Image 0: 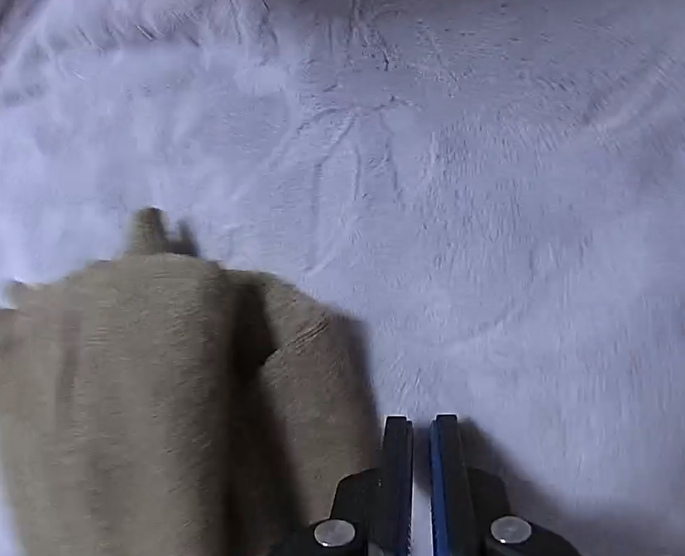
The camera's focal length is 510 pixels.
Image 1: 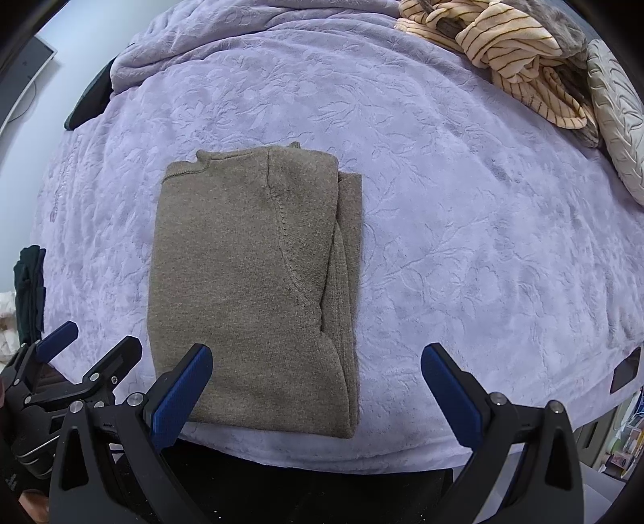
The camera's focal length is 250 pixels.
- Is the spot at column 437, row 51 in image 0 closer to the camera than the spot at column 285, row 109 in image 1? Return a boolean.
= true
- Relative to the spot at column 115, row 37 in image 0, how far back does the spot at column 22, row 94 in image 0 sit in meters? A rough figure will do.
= 0.09
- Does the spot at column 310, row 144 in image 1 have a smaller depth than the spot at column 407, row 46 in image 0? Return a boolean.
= false
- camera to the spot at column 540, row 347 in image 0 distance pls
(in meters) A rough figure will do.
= 0.11
